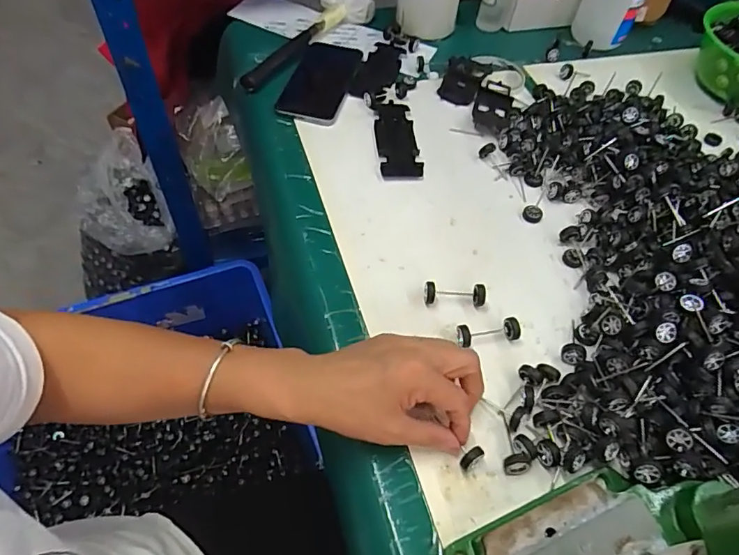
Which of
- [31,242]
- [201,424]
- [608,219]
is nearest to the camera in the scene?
[608,219]

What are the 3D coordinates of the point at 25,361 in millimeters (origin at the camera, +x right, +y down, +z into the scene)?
(-209, 51, 298)

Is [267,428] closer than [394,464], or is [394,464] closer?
[394,464]

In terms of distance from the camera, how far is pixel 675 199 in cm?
49.5

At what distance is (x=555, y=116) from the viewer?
1.962ft

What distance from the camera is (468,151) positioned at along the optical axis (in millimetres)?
575

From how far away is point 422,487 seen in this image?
357 millimetres

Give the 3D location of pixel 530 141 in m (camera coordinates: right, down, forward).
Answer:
(0.189, -0.160, 0.576)

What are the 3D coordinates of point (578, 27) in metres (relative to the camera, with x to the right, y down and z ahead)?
(0.315, -0.375, 0.736)

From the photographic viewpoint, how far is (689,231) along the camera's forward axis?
460 millimetres

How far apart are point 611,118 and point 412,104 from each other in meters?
0.240

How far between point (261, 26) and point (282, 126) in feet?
0.736

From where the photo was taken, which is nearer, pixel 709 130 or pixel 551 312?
pixel 551 312

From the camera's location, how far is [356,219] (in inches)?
19.39

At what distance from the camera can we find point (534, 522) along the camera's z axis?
1.049 ft

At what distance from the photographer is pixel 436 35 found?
72.1cm

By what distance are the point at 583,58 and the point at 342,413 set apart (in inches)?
26.44

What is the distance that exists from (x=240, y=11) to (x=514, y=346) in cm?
63.0

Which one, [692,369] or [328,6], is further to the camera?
[328,6]

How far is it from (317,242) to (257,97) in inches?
9.89

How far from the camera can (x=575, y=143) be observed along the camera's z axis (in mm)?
560

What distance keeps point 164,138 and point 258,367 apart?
65.4cm

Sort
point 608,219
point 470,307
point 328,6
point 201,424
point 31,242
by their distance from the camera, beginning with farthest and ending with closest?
point 31,242 → point 201,424 → point 328,6 → point 608,219 → point 470,307
